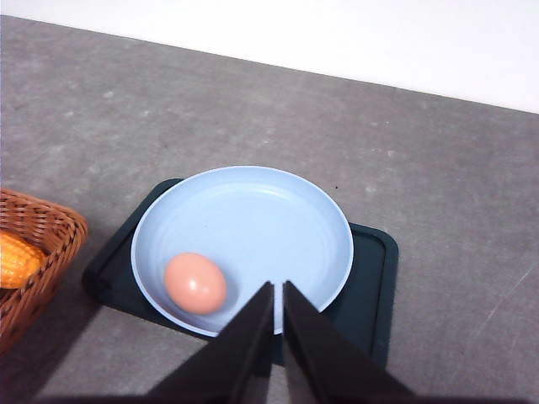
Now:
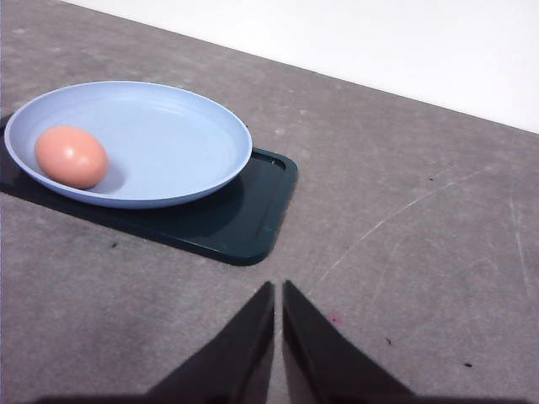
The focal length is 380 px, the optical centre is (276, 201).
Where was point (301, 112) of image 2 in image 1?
[389, 154]
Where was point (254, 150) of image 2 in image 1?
[351, 227]
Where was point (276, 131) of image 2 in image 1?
[367, 189]
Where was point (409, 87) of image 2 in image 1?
[506, 98]
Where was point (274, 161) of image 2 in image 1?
[371, 237]
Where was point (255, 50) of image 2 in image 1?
[330, 71]
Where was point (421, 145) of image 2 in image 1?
[526, 182]
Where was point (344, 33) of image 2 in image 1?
[429, 46]
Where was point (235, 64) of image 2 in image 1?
[312, 95]
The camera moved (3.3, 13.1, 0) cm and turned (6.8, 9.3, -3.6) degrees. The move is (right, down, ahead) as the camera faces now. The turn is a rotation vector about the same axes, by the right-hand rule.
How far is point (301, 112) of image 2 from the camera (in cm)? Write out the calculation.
Same point in image 1: (389, 154)
Lens distortion: small
Corrected for the turn = (389, 154) rotated by (-6.8, -9.3, 3.6) degrees = (325, 205)
Shift in y = 205 - 112 = 93 px
Pixels from centre = 205 - 201 = 4 px
Depth = (focal length * move down - pixels from centre * move ahead) / shift = (380 * 13.1 - 4 * 0) / 93 = (4978 - 0) / 93 = 4978 / 93 = 53.5 cm
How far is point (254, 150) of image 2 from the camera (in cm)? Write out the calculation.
Same point in image 1: (351, 227)
Lens distortion: small
Corrected for the turn = (351, 227) rotated by (-6.8, -9.3, 3.6) degrees = (286, 275)
Shift in y = 275 - 150 = 125 px
Pixels from centre = 275 - 201 = 74 px
Depth = (focal length * move down - pixels from centre * move ahead) / shift = (380 * 13.1 - 74 * 0) / 125 = (4978 - 0) / 125 = 4978 / 125 = 39.8 cm
